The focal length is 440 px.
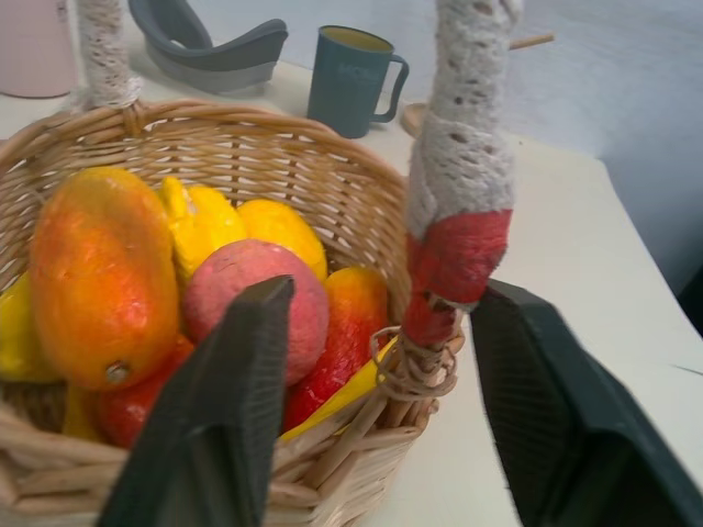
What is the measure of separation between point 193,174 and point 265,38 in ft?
0.828

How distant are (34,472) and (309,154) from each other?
0.197 m

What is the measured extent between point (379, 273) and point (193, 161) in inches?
4.90

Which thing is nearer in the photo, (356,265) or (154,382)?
(154,382)

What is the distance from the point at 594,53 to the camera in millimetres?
555

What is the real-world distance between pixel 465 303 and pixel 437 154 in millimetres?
29

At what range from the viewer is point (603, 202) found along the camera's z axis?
0.540 m

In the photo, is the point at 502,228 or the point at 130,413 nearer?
the point at 502,228

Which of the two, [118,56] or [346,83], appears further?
[346,83]

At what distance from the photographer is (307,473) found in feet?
0.345

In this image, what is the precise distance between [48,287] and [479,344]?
14.6 centimetres

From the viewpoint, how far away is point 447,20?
6.9cm

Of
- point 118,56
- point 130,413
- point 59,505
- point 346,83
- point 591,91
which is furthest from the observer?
point 591,91

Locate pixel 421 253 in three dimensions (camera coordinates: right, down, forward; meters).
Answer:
(0.014, -0.002, 0.082)

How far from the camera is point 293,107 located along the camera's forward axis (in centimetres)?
51.4

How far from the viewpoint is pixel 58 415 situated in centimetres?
18.3

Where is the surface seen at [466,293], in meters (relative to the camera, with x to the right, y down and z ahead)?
(0.023, 0.006, 0.082)

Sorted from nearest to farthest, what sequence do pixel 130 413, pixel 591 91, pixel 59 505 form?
pixel 59 505 → pixel 130 413 → pixel 591 91

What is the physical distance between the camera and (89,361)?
0.146m

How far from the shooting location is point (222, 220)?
212mm

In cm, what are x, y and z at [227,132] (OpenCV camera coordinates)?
(-6.8, -7.5, 24.9)

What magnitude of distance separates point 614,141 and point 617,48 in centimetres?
12.4

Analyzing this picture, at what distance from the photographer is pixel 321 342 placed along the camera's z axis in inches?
7.22
